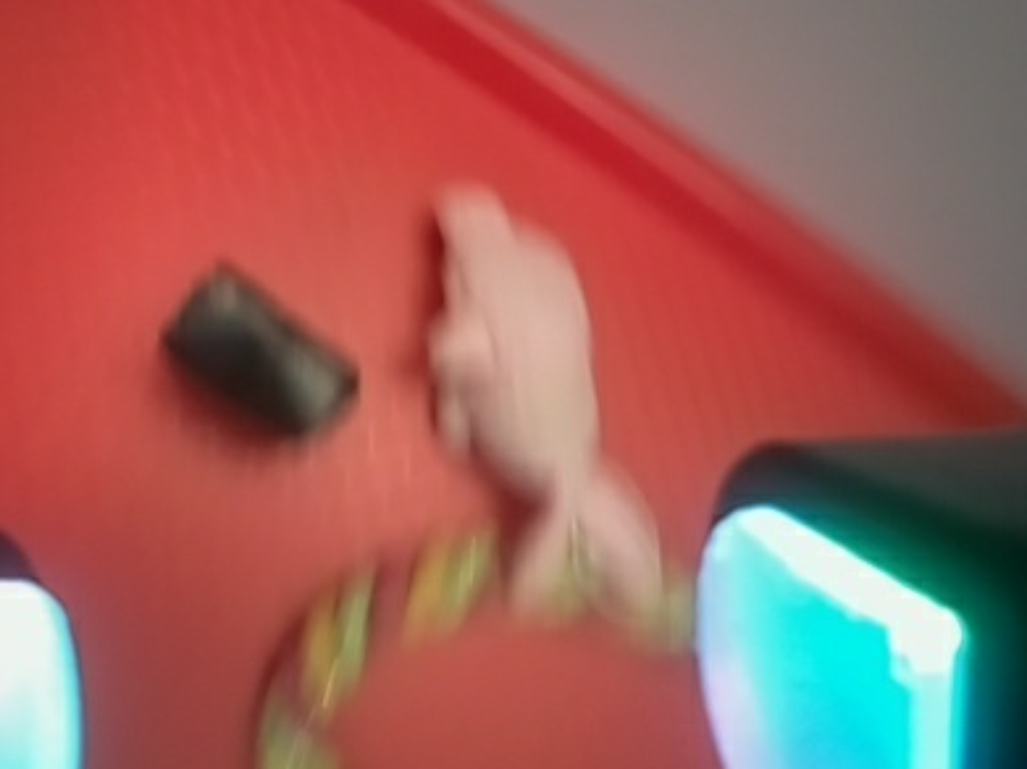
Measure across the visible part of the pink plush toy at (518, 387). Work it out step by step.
Physical size ≈ 11.4 cm
Edge pixels: (459, 189), (581, 593)
Size in the image = √((581 - 459)² + (593 - 189)²) = 422 px
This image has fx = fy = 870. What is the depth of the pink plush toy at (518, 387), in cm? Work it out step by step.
Depth = focal length × physical size / size in the image = 870 × 11.4 / 422 = 23.5 cm
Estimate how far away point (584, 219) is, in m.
0.260
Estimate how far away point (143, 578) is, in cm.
21.5
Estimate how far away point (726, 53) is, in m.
0.248
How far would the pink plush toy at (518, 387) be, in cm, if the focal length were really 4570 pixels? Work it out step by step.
Depth = focal length × physical size / size in the image = 4570 × 11.4 / 422 = 123.5 cm
